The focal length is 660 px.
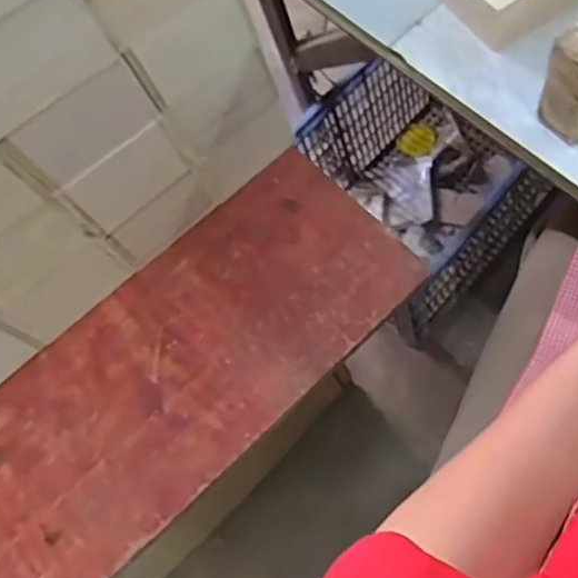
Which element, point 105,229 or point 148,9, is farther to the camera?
point 105,229

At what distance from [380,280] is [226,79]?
277mm

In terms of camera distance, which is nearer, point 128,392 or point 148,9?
point 148,9

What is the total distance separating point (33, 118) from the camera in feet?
1.998

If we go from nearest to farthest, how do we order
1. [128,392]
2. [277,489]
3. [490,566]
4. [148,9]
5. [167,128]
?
[490,566]
[148,9]
[167,128]
[128,392]
[277,489]

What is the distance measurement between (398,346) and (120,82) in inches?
27.82

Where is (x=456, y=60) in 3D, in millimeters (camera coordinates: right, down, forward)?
(152, -207, 570)

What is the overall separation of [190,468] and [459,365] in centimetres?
58.4

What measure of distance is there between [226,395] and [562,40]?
50.5 centimetres

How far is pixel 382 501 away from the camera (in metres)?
1.136

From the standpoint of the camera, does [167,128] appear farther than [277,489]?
No

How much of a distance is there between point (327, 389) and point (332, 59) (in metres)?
0.542

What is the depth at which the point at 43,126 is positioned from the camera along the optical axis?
62.3 cm

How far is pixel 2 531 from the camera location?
0.764 metres

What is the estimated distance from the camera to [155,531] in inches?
28.58

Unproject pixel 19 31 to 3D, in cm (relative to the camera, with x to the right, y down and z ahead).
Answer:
(-19.9, -19.9, 54.7)

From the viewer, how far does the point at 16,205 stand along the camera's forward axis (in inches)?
26.23

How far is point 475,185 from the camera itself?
50.02 inches

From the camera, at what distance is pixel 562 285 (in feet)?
1.818

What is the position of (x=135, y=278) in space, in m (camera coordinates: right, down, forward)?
(-0.175, -0.016, 0.852)

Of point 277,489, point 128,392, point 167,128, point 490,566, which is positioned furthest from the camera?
point 277,489

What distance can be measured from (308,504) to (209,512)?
15.6 cm

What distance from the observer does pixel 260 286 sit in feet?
2.633
